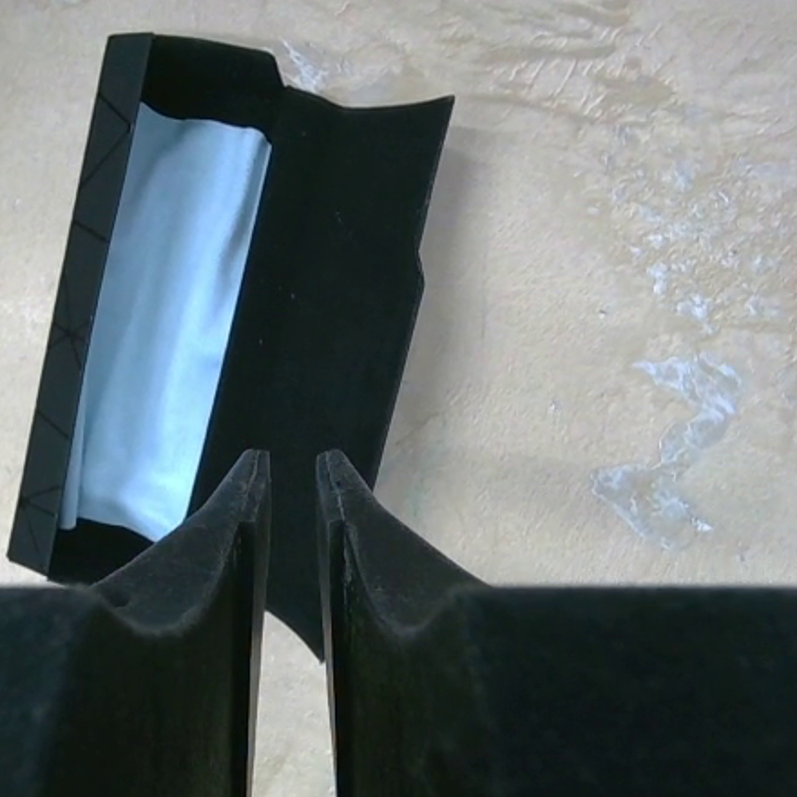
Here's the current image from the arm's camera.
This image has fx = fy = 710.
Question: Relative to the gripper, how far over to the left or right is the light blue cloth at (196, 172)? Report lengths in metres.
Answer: 0.031 m left, more or less.

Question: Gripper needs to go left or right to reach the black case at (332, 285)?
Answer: Right for the black case at (332, 285).

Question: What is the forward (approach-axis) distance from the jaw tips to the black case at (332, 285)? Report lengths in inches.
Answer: That'd be 3.1 in.

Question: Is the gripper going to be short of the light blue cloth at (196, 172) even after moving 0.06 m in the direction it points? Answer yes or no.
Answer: yes

